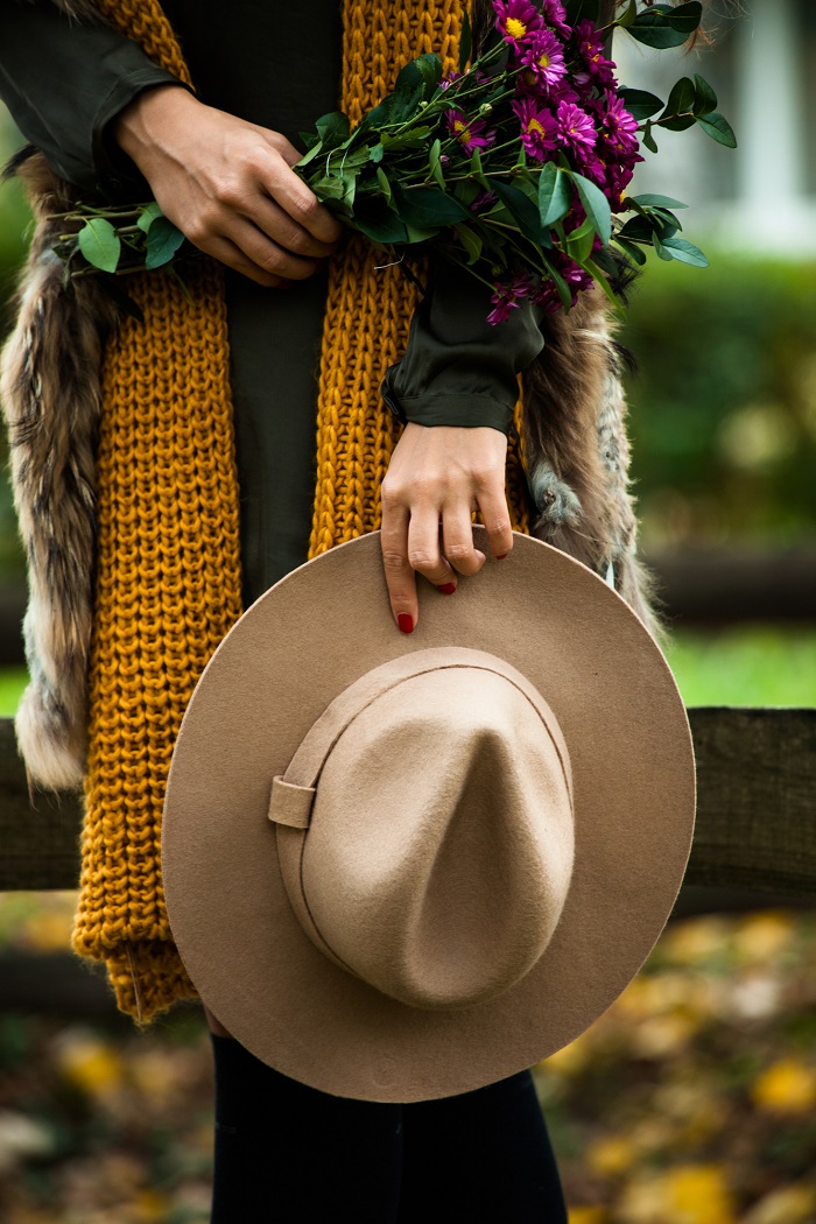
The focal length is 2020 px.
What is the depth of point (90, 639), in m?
1.369
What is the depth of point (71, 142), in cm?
128.4
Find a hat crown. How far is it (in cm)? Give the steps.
Position in the image: (438, 830)
Edges: (419, 1006), (458, 649)
Size in pixels = √((458 - 419)² + (1006 - 649)²) = 359 px
Actual size ≈ 21.7 cm
Distance from the camera = focal length · actual size / size in pixels = 2020 · 21.7 / 359 = 122.1 cm
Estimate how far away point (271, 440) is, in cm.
133.5
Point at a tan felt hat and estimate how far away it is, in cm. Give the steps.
Position in the image: (427, 822)
Edges: (251, 1047), (603, 586)
Size in pixels = √((603 - 251)² + (1047 - 586)²) = 580 px
Actual size ≈ 36.5 cm
Distance from the camera = focal length · actual size / size in pixels = 2020 · 36.5 / 580 = 127.1 cm
